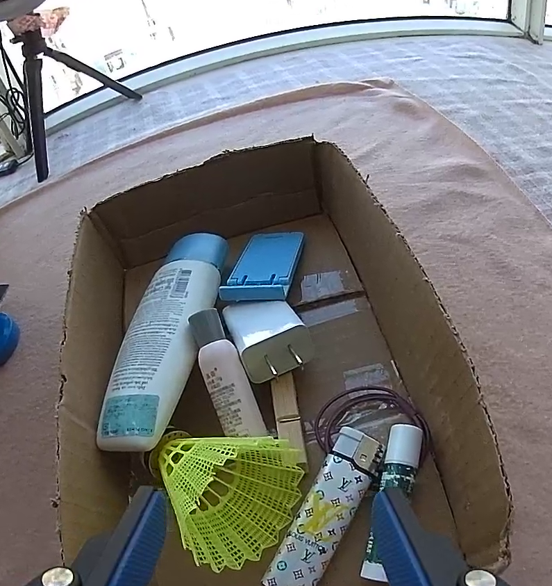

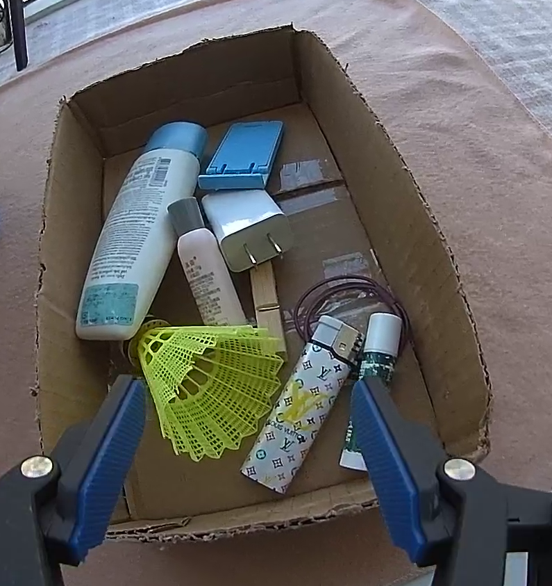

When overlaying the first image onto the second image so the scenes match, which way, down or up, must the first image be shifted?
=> up
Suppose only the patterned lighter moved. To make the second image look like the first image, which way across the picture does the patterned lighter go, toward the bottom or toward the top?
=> toward the bottom
